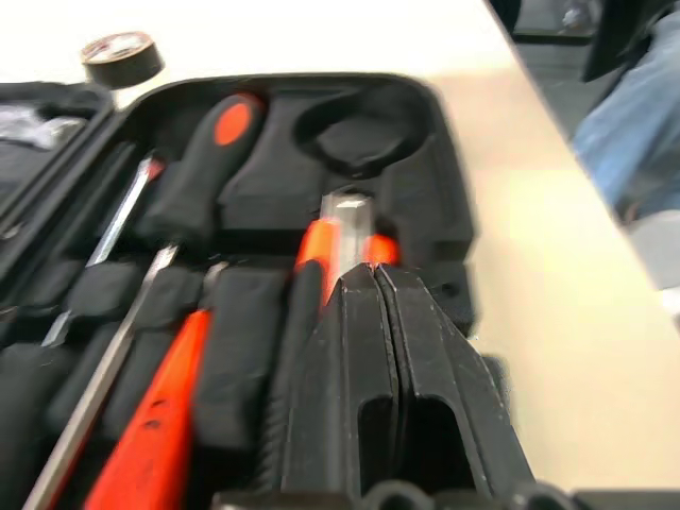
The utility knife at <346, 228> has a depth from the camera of 135 millimeters.
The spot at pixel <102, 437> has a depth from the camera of 102 millimeters.
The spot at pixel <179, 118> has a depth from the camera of 196 millimeters.
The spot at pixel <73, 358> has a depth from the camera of 113 millimeters.
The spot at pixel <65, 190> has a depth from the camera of 148 millimeters.
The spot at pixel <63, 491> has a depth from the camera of 94 millimeters.
